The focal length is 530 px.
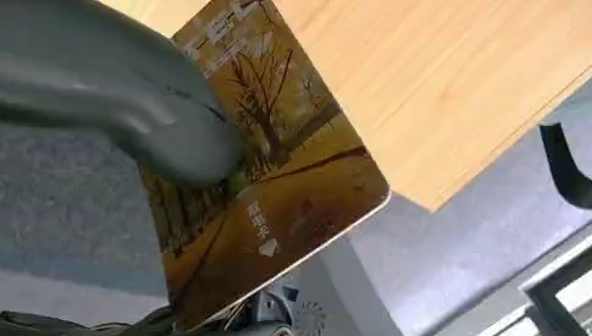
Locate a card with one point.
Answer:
(276, 177)

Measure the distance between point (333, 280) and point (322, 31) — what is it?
101.6cm

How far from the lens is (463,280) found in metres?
2.748

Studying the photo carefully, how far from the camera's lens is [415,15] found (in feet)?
1.183

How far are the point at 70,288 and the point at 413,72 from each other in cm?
140.4

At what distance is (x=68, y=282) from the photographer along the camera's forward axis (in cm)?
148.0

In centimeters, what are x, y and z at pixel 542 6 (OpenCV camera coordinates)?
(17.4, -11.4, 40.5)

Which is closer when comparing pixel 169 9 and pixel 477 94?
pixel 169 9

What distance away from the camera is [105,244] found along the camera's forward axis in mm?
1425

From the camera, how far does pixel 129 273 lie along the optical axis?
1557 millimetres

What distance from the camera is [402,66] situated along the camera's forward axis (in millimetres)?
387

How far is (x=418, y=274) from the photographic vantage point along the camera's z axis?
8.128ft

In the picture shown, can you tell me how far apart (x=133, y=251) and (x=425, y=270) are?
147.3cm

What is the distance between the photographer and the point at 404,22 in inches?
14.20

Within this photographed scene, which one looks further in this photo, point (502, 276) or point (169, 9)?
point (502, 276)

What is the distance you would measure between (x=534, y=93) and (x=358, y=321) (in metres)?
0.832

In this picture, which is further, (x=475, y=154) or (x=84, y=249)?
(x=84, y=249)

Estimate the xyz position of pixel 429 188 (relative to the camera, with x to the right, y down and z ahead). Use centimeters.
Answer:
(12.5, 2.1, 51.6)
